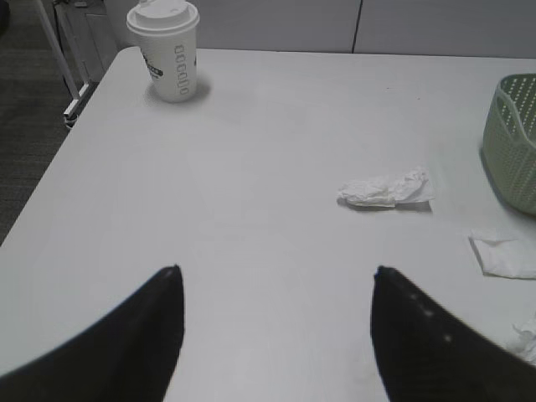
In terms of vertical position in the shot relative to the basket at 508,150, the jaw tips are further down.
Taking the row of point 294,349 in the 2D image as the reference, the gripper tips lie above it.
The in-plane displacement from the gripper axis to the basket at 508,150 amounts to 24.4cm right and 4.1cm down.
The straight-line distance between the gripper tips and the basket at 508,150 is 40.4cm.
